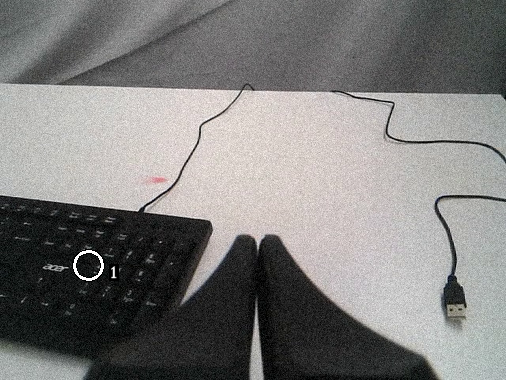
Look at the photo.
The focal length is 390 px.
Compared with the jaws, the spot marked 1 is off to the left.
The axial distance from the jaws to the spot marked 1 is 181 millimetres.
